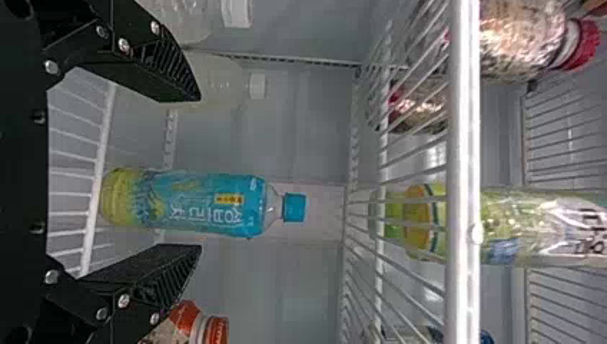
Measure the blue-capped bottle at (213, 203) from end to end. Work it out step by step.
Physical size ≈ 20.2 cm
Edges: (100, 193), (304, 212)
Size in the image = √((304 - 100)² + (212 - 193)²) = 205 px
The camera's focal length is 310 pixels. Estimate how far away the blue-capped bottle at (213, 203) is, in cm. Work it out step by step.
Distance = focal length · physical size / size in the image = 310 · 20.2 / 205 = 30.5 cm
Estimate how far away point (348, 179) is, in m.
0.484
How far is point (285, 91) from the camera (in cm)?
50.4
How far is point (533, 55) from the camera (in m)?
0.219
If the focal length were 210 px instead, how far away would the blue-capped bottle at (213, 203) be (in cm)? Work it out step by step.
Distance = focal length · physical size / size in the image = 210 · 20.2 / 205 = 20.7 cm
